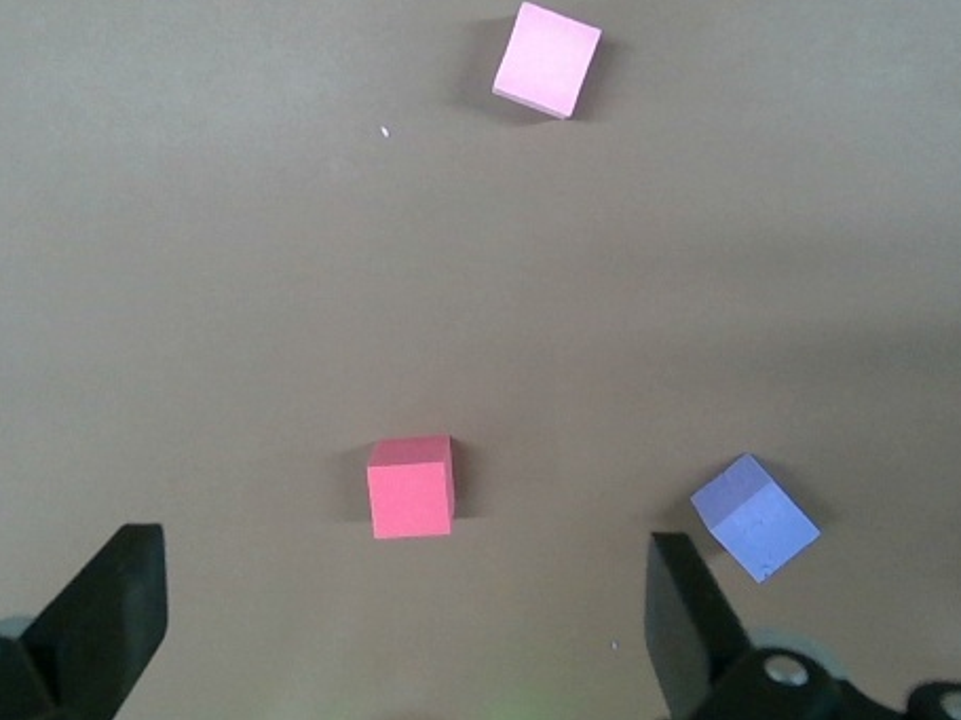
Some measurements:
the pink block at 548,55 est. width: 57 mm.
depth at the pink block at 548,55: 576 mm.
depth of the purple foam cube at 744,507: 618 mm.
